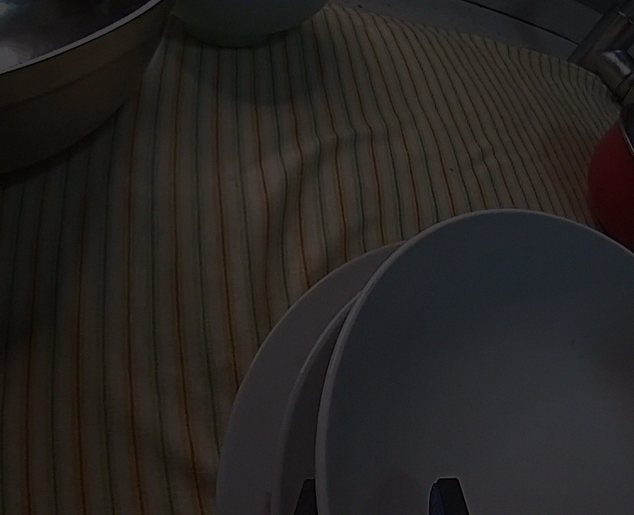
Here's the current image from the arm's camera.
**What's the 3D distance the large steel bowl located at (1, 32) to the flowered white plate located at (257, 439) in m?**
about 0.201m

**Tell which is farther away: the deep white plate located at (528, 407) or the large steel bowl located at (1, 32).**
the large steel bowl

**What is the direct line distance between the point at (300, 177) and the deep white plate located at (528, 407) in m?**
about 0.121m

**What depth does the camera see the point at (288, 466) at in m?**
about 0.112m

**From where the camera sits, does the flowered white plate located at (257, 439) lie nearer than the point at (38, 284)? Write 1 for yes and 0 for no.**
1

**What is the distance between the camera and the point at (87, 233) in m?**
about 0.172m

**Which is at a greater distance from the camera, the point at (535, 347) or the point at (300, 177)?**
the point at (300, 177)

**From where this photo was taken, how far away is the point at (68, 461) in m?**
about 0.130m

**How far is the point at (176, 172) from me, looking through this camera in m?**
about 0.196m

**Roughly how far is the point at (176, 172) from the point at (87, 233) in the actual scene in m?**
about 0.042m

